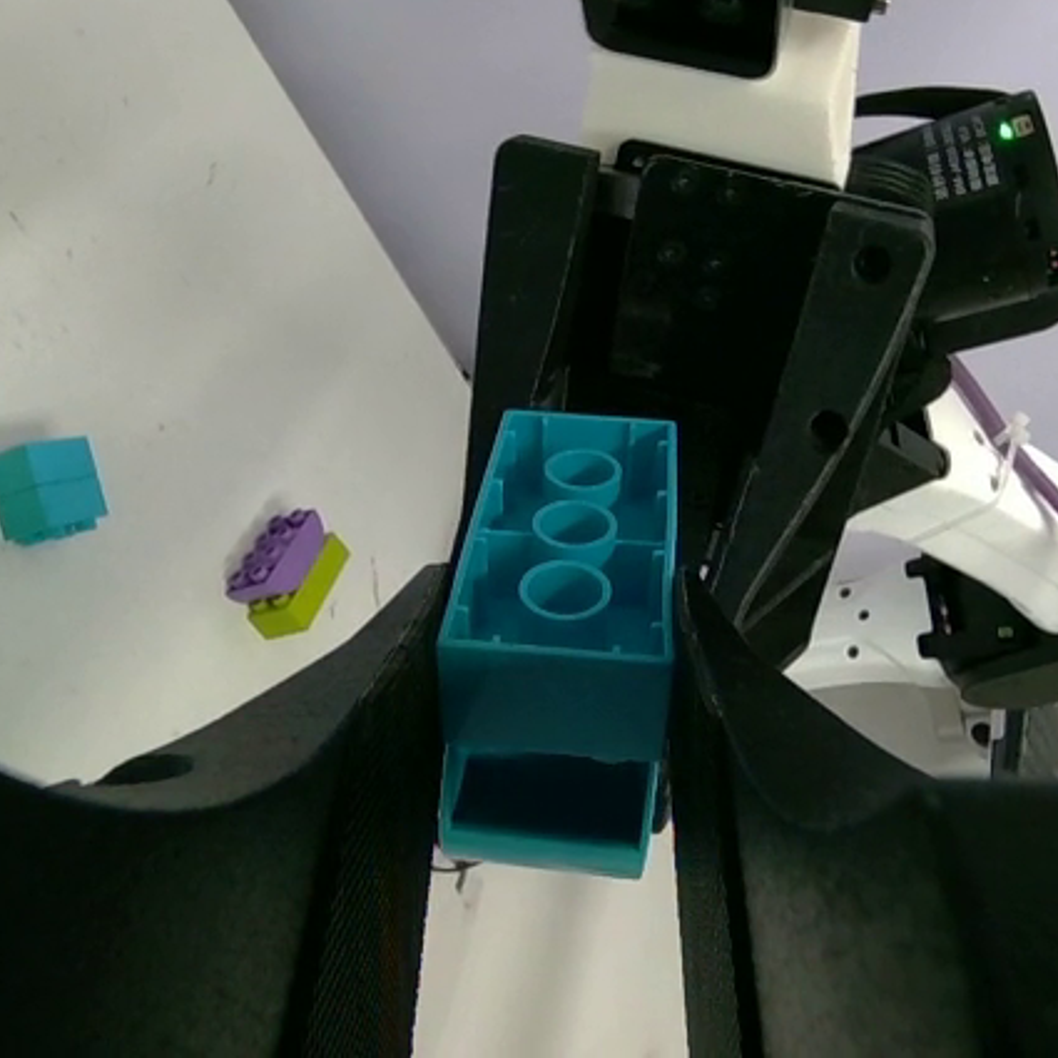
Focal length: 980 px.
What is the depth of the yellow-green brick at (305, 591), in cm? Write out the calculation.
Physical span ≈ 6.7 cm
Edges: (261, 631), (349, 554)
Span in pixels = sqrt((349 - 261)^2 + (631 - 554)^2) = 117 px
Distance from the camera = focal length * physical span / span in pixels = 980 * 6.7 / 117 = 56.1 cm
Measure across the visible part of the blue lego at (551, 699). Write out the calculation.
Physical span ≈ 7.2 cm
Edges: (540, 864), (572, 417)
Span in pixels = sqrt((572 - 540)^2 + (864 - 417)^2) = 448 px
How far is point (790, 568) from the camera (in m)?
0.21
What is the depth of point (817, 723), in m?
0.09
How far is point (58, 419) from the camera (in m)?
0.47
